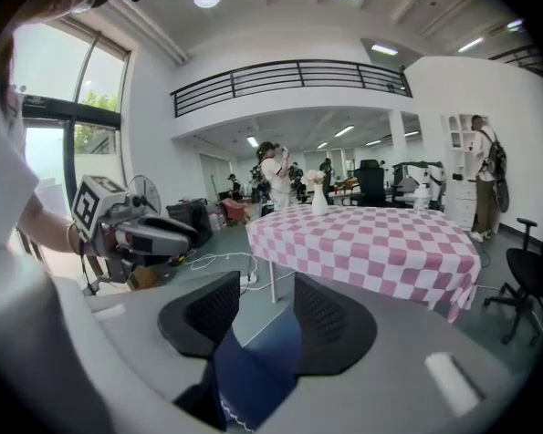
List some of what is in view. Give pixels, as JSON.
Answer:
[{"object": "chair", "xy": [247, 367]}]

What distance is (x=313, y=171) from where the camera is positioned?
80.9cm

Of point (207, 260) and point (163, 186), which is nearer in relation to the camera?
point (207, 260)

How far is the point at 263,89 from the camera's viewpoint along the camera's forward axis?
90.79 inches

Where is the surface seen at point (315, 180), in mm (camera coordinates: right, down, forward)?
(275, -229, 824)

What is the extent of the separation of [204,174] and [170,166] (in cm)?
157.6

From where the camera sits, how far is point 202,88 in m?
2.255

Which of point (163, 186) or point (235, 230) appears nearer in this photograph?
point (163, 186)

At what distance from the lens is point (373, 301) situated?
3.006 feet

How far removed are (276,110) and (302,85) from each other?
91.8cm

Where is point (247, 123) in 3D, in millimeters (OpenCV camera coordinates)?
(-616, -2490, 3175)

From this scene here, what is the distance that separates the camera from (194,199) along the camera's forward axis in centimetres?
253.1

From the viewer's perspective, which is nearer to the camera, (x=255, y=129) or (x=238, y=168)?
(x=255, y=129)

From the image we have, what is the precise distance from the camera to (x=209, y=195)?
14.045 feet

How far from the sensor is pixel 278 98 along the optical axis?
7.242ft

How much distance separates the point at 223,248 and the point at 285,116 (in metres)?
3.492

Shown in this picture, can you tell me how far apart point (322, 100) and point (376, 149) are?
4.804m

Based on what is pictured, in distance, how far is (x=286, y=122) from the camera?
3470mm
